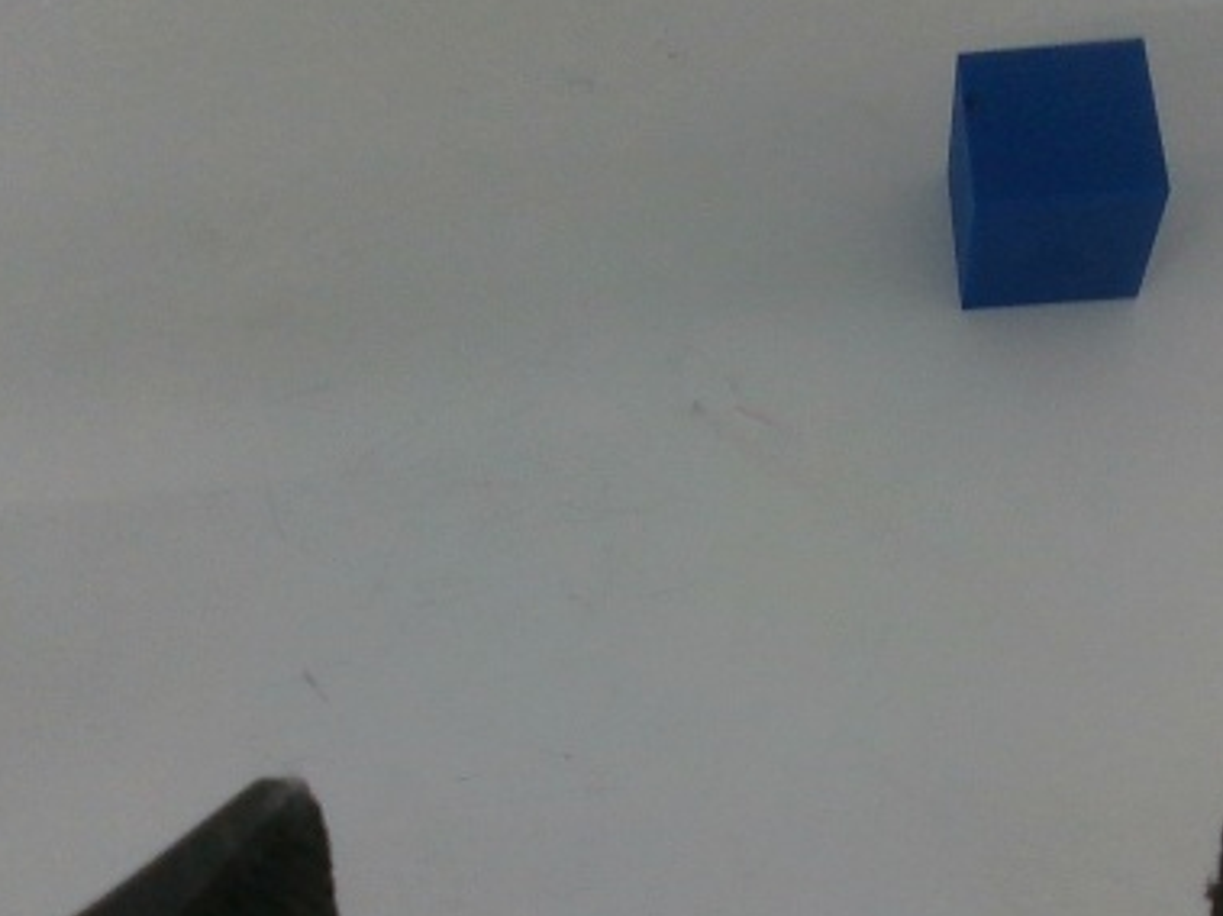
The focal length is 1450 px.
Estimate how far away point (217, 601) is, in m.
0.414
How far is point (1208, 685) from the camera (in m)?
0.369
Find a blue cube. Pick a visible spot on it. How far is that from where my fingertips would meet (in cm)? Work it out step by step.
Where the fingertips would meet: at (762, 894), depth ≈ 11.9 cm
Blue cube: at (1056, 175), depth ≈ 38.4 cm
Ahead = object depth - fingertip depth = 38.4 - 11.9 = 26.5 cm
Right of the fingertips ≈ 9.4 cm
Down from the fingertips ≈ -11.8 cm
Straight-line distance = √(ahead² + right² + down²) = √(26.5² + 9.4² + (-11.8)²) = 30.5 cm
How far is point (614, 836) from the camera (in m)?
0.371
